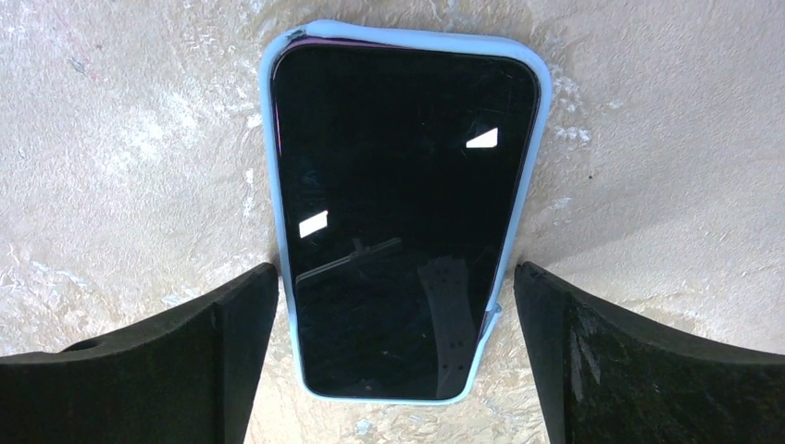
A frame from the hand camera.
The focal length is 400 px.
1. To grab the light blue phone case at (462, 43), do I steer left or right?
Right, I think.
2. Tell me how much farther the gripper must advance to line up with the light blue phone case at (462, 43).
Roughly 0.7 in ahead of the tips.
